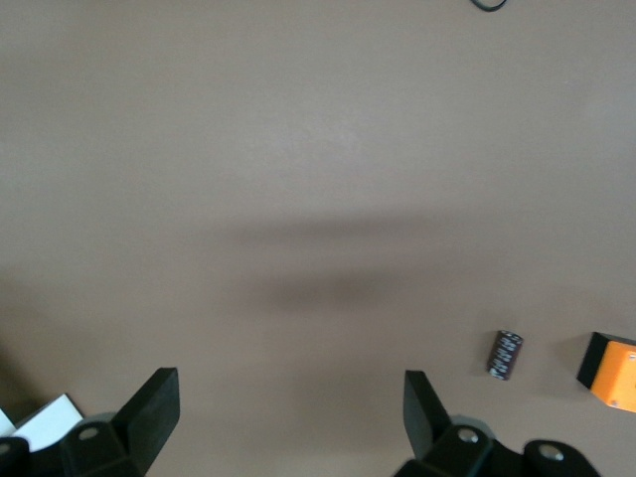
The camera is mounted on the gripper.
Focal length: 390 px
approx. length of the small black cylinder (millimeters): 66
distance camera to the orange box (millimeters): 495
